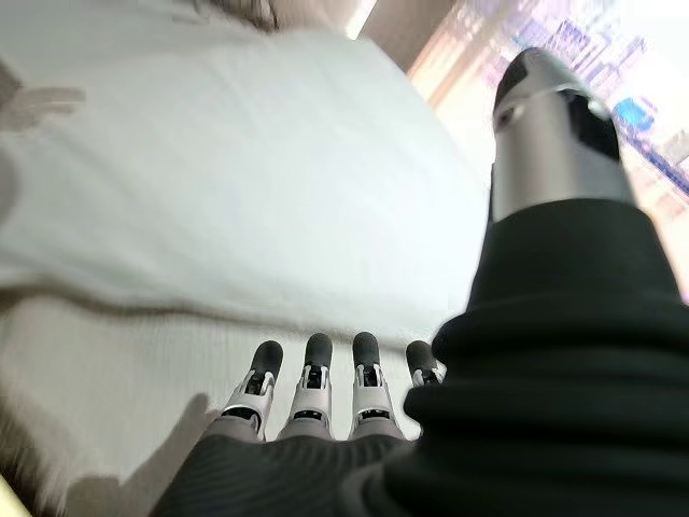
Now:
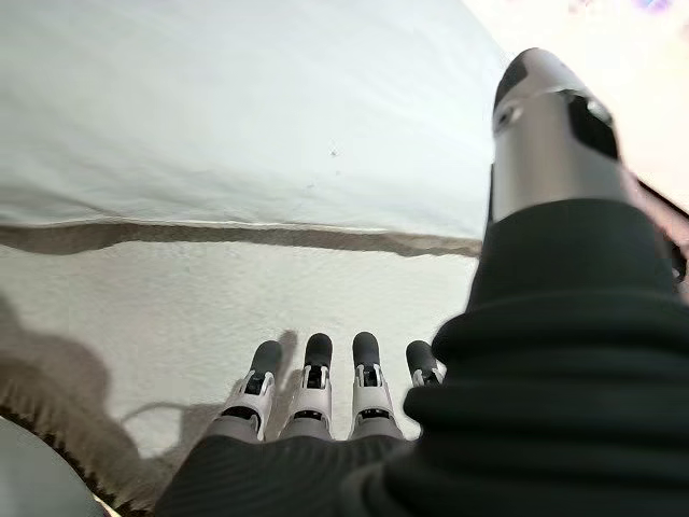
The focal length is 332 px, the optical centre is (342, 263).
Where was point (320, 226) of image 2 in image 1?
[351, 329]
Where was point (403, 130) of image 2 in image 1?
[415, 255]
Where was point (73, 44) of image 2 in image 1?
[183, 161]
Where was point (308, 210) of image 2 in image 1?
[344, 315]
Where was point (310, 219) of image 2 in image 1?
[344, 322]
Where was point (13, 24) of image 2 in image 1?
[136, 135]
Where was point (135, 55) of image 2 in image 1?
[227, 176]
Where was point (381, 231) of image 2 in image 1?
[397, 338]
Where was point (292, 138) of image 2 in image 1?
[337, 255]
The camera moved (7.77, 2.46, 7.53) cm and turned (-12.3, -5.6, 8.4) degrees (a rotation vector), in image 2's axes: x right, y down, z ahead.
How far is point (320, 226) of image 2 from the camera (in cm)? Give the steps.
In image 1: (351, 329)
Lens distortion: small
Corrected for the turn = (351, 329) rotated by (12.3, 5.6, -8.4) degrees = (387, 253)
Disparity in x = 387 - 320 = 67 px
Pixels from centre = 387 - 342 = 45 px
Depth = (focal length * move right - pixels from centre * move ahead) / disparity = (332 * 7.77 - 45 * 7.53) / 67 = (2579.64 - 338.85) / 67 = 2240.79 / 67 = 33.4 cm
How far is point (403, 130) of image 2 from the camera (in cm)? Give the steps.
In image 1: (415, 255)
Lens distortion: small
Corrected for the turn = (415, 255) rotated by (12.3, 5.6, -8.4) degrees = (445, 167)
Disparity in x = 445 - 403 = 42 px
Pixels from centre = 445 - 342 = 103 px
Depth = (focal length * move right - pixels from centre * move ahead) / disparity = (332 * 7.77 - 103 * 7.53) / 42 = (2579.64 - 775.59) / 42 = 1804.05 / 42 = 43.0 cm
